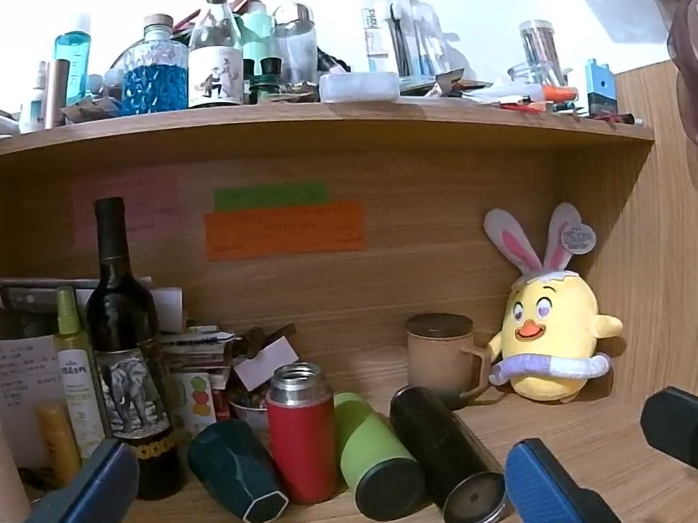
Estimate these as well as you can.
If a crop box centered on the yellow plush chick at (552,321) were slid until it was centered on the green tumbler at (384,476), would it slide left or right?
left
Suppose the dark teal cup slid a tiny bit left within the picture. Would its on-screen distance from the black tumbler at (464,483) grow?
yes
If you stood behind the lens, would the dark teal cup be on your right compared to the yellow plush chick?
no
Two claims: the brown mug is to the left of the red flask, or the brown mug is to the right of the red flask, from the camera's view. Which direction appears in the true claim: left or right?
right
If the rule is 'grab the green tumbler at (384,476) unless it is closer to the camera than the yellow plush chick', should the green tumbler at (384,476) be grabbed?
no
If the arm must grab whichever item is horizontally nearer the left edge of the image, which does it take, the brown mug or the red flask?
the red flask
